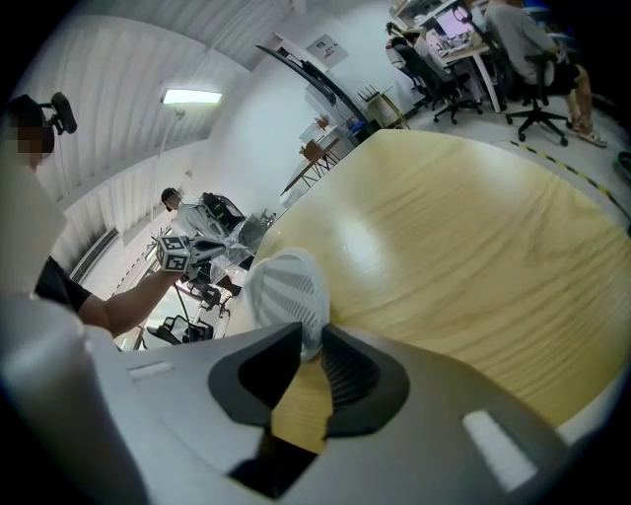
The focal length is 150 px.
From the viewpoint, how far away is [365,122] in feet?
4.128

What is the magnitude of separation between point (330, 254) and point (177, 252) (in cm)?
36.5

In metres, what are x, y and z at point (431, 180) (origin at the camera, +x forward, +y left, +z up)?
(0.143, -0.144, 0.085)

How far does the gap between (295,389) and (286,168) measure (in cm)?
360.8

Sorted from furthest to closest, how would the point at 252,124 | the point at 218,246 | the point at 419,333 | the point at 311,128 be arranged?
the point at 252,124 > the point at 311,128 > the point at 218,246 > the point at 419,333

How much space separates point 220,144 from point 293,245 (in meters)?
3.993

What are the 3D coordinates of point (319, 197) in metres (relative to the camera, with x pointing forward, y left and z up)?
(0.396, -0.018, 0.146)

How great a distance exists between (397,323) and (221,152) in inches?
166.96

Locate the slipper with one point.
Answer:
[287, 289]

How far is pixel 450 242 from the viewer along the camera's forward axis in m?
0.098

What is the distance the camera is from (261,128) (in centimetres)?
251.4

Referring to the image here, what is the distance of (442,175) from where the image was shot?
134 millimetres

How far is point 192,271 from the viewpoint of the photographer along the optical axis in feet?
1.173

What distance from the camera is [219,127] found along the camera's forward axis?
2429mm

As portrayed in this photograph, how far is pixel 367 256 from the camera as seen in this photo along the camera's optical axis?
0.160 metres

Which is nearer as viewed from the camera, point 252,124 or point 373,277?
point 373,277

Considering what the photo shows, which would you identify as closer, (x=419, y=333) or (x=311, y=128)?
(x=419, y=333)

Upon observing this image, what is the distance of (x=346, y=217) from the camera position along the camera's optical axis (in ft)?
0.788
